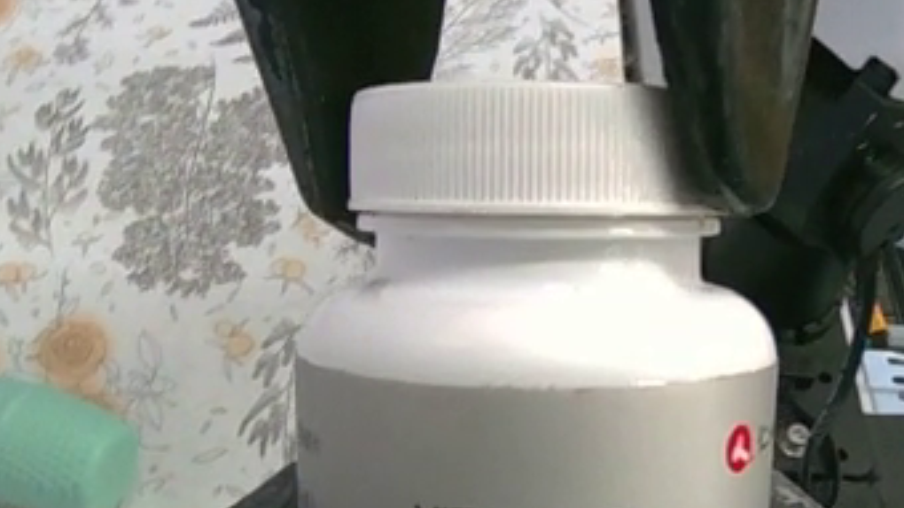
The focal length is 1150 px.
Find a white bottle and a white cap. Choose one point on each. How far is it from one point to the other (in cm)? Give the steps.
White bottle: pixel (538, 376), depth ≈ 9.9 cm
White cap: pixel (461, 147), depth ≈ 10.2 cm
Offset across the image ≈ 2.1 cm
Depth offset = 10.2 - 9.9 = 0.3 cm
Total distance = √(offset across the image² + depth offset²) = √(2.1² + 0.3²) = 2.1 cm
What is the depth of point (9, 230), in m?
0.504
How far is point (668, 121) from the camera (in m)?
0.104
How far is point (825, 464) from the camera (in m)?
0.474
